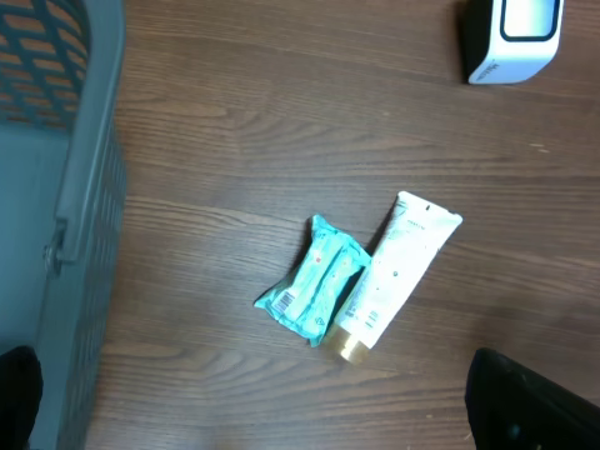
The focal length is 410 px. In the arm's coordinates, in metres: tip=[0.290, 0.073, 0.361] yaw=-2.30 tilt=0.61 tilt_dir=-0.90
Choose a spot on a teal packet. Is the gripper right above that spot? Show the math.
Teal packet: pixel (298, 301)
Where the gripper would land: (208, 303)
Error right in the picture ~ 0.096 m
Error up in the picture ~ 0.004 m
Picture right, in the arm's axes = (cos(yaw), sin(yaw)) = (cos(-2.30), sin(-2.30)) = (-0.666, -0.746)
Picture up, in the arm's axes = (-sin(yaw), cos(yaw)) = (0.746, -0.666)
Move = error right * picture right + error up * picture up = 0.096 * (-0.666, -0.746) + 0.004 * (0.746, -0.666) = (-0.061, -0.074) m
Target = tip + move = (0.290, 0.073) + (-0.061, -0.074) = (0.229, -0.001) m
Length of the move = sqrt((-0.061)**2 + (-0.074)**2) = 0.096 m
Lined up (within 0.02 m)? 0.096 >= 0.02, so no
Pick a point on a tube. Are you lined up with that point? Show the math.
Tube: pixel (423, 225)
Where the gripper would land: (208, 303)
Error right in the picture ~ 0.240 m
Error up in the picture ~ 0.090 m
Picture right, in the arm's axes = (cos(yaw), sin(yaw)) = (cos(-2.30), sin(-2.30)) = (-0.666, -0.746)
Picture up, in the arm's axes = (-sin(yaw), cos(yaw)) = (0.746, -0.666)
Move = error right * picture right + error up * picture up = 0.240 * (-0.666, -0.746) + 0.090 * (0.746, -0.666) = (-0.093, -0.239) m
Target = tip + move = (0.290, 0.073) + (-0.093, -0.239) = (0.197, -0.166) m
Length of the move = sqrt((-0.093)**2 + (-0.239)**2) = 0.256 m
Lined up (within 0.02 m)? 0.256 >= 0.02, so no
